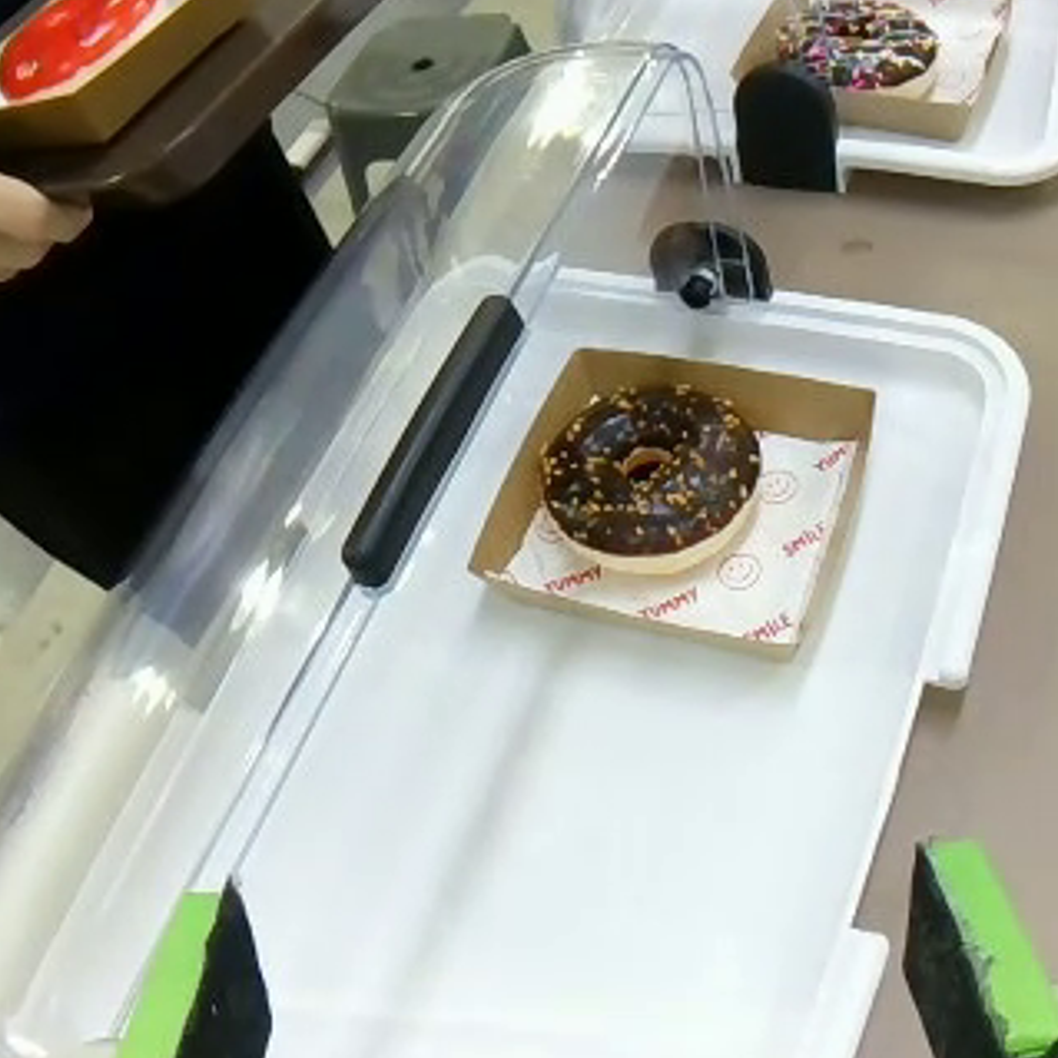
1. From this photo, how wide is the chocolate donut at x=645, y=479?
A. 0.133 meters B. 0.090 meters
B
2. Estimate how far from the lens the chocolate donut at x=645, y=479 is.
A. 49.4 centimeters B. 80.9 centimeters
A
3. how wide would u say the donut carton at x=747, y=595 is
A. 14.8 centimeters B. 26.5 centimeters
A
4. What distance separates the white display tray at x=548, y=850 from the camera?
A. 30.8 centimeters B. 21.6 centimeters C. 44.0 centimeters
C
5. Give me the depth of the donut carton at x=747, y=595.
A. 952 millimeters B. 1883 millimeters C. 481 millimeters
C
